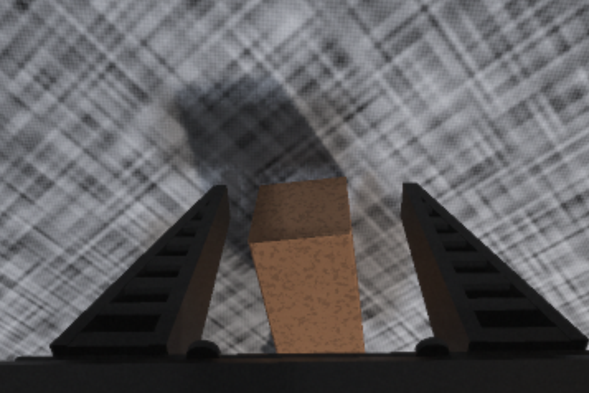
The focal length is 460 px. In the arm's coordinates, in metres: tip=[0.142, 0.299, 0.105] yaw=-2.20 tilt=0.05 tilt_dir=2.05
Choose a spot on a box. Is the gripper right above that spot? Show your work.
Box: at (307, 266)
Where the gripper would land: (316, 130)
Offset right in the image ≈ -0.003 m
Offset up in the image ≈ -0.035 m
Image right, in the arm's axes = (cos(yaw), sin(yaw)) = (cos(-2.20), sin(-2.20)) = (-0.589, -0.808)
Image up, in the arm's axes = (-sin(yaw), cos(yaw)) = (0.808, -0.589)
Move = offset right × image right + offset up × image up = -0.003 × (-0.589, -0.808) + (-0.035) × (0.808, -0.589) = (-0.027, 0.023) m
Target = tip + move = (0.142, 0.299) + (-0.027, 0.023) = (0.115, 0.322) m
Distance to move = √((-0.027)² + 0.023²) = 0.035 m
Lined up (within 0.02 m)? 0.035 ≥ 0.02, so no
